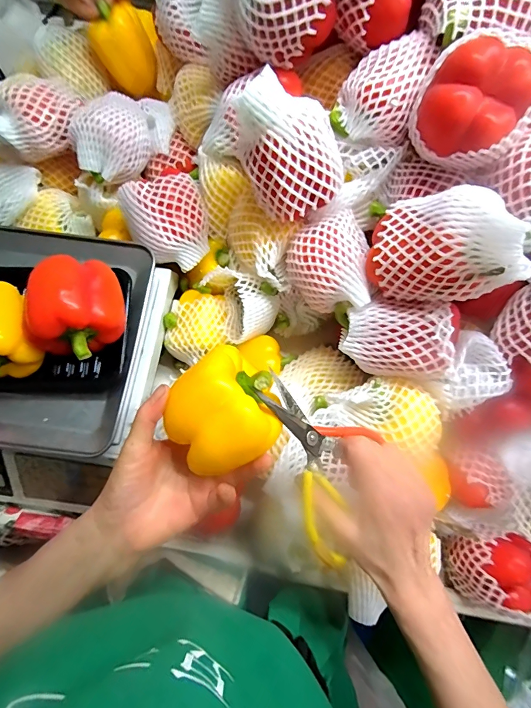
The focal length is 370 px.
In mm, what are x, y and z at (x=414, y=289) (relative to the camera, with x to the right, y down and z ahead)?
(135, -58, 339)

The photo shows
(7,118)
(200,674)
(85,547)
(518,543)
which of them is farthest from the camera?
(7,118)

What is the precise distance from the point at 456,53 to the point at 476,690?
0.48 meters

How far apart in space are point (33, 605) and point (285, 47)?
1.736 feet

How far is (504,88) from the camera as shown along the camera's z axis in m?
0.30

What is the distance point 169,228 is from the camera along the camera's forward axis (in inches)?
17.00

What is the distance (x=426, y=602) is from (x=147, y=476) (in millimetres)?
236

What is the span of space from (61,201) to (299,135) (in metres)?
0.34

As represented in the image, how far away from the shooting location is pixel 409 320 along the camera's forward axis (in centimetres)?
35.2

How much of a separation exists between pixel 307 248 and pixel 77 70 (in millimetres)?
439

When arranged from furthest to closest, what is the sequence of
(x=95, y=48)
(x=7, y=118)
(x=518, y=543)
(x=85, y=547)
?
(x=95, y=48), (x=7, y=118), (x=518, y=543), (x=85, y=547)

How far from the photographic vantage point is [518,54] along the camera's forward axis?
0.29 metres

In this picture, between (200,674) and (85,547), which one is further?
(85,547)

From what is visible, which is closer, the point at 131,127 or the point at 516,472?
the point at 516,472

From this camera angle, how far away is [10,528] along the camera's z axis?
430 millimetres

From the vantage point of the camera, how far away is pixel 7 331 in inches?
13.68

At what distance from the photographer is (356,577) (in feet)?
1.30

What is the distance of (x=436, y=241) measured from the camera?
30.5 cm

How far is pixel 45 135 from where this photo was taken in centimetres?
45.1

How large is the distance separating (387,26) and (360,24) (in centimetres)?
2.6

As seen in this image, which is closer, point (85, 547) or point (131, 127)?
point (85, 547)

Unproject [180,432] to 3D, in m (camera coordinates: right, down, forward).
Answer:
(-0.064, 0.059, 0.279)

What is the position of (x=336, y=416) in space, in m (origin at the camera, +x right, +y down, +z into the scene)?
(0.074, 0.065, 0.390)
